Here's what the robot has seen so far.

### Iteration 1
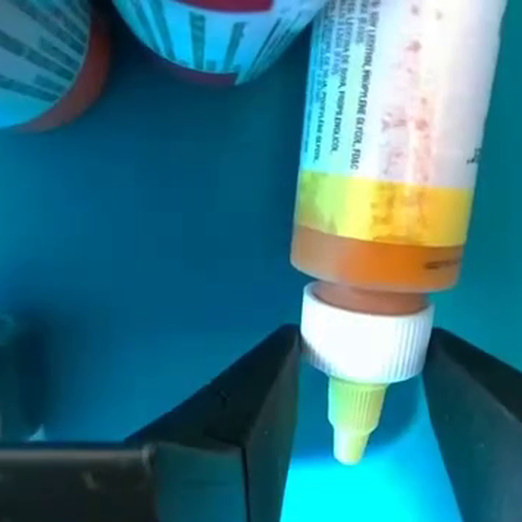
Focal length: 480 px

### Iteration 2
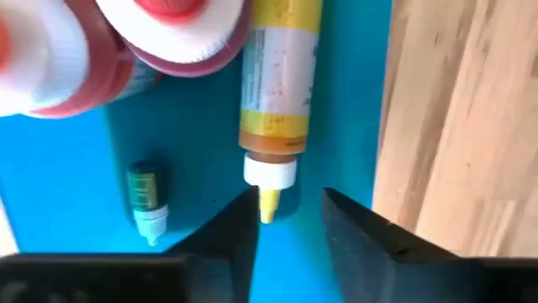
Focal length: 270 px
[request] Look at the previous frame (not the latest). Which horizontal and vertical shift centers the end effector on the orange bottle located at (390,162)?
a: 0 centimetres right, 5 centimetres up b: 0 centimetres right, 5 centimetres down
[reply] a

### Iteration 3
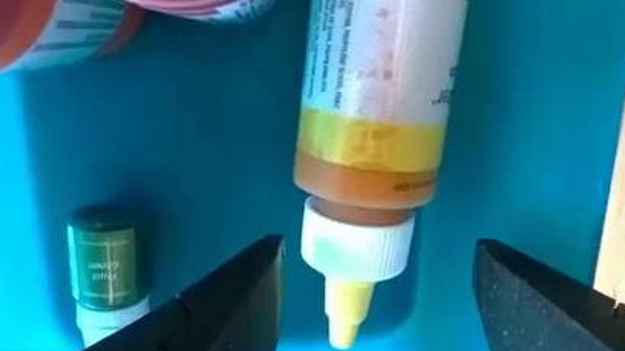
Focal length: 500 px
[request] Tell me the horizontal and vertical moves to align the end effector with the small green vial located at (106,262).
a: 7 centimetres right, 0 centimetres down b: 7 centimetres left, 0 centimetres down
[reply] b

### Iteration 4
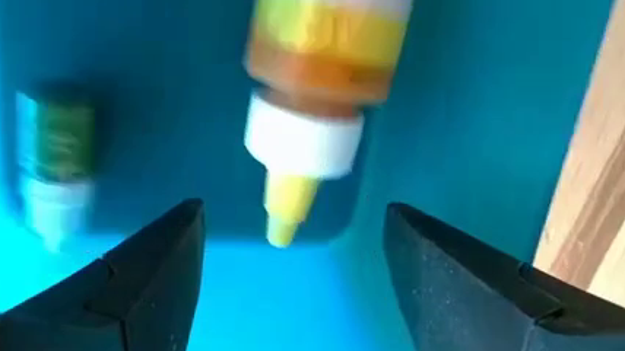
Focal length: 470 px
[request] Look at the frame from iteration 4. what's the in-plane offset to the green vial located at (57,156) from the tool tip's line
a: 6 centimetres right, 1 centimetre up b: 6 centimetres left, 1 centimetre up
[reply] b

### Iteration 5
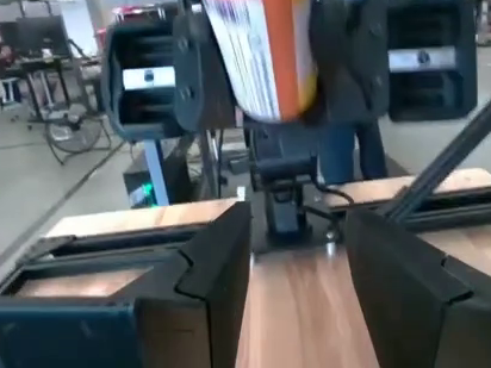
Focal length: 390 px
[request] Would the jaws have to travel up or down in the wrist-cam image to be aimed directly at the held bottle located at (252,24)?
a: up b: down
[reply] a
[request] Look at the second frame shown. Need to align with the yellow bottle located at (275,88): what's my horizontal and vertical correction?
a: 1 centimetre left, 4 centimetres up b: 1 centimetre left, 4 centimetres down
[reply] a
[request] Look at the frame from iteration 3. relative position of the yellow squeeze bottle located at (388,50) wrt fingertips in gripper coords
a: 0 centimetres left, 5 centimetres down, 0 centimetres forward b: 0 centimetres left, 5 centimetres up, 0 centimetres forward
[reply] b
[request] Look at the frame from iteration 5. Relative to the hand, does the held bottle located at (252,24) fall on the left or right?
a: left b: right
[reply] a
